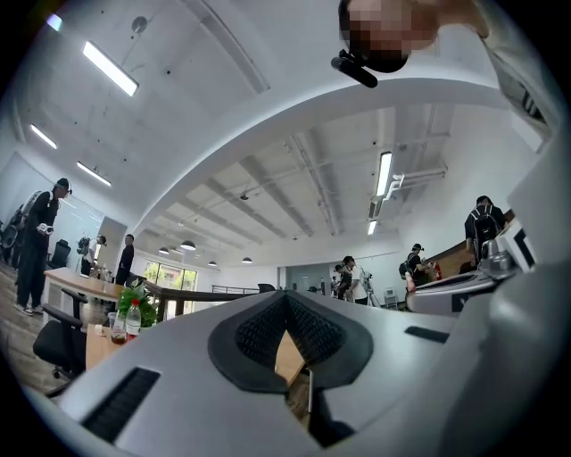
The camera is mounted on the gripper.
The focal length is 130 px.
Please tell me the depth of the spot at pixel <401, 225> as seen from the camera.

473 cm.

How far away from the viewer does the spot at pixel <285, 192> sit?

393 cm.

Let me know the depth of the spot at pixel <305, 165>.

263 cm.

